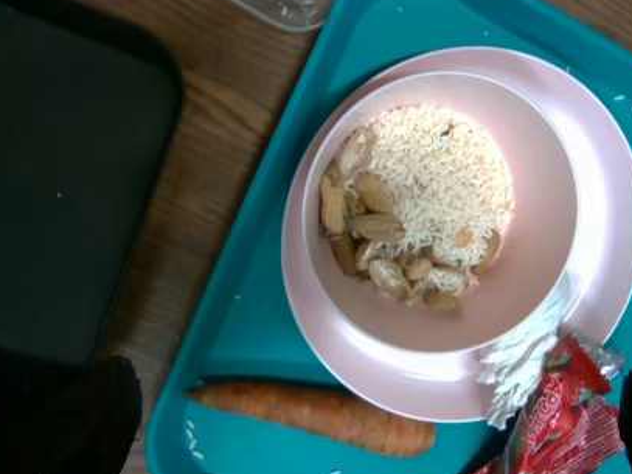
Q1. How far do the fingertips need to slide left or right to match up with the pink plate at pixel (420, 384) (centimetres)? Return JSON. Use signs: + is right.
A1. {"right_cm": 2.0}

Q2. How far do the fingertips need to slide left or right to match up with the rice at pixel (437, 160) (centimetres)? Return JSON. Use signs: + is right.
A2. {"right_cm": 2.7}

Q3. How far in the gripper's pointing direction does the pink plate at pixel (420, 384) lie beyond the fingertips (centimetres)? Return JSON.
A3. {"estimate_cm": 12.6}

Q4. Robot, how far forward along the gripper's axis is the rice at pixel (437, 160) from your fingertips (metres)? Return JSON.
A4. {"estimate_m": 0.154}

